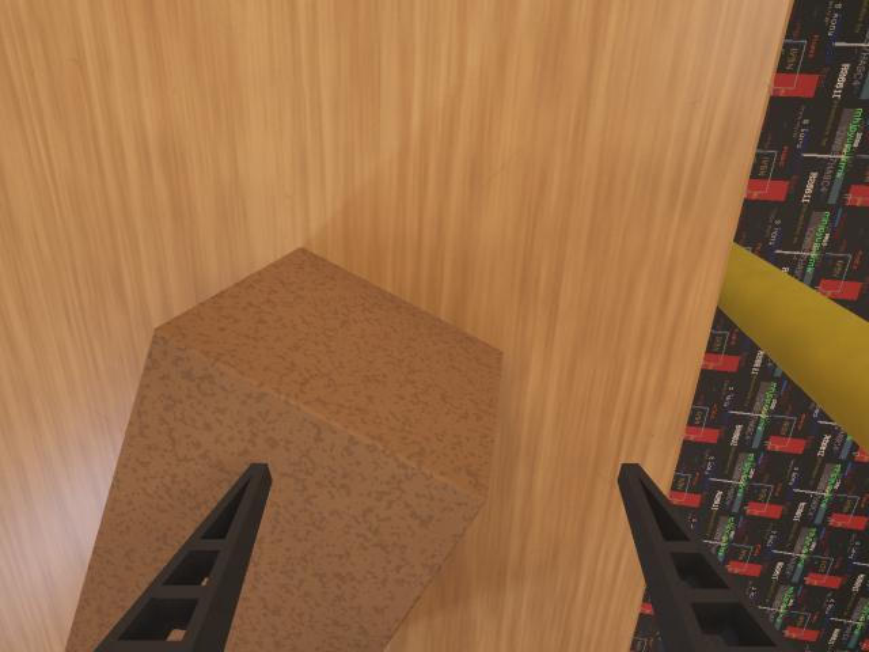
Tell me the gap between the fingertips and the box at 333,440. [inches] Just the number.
1.1
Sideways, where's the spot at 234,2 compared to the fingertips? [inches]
left 3.0
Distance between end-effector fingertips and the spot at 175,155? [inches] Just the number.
6.6
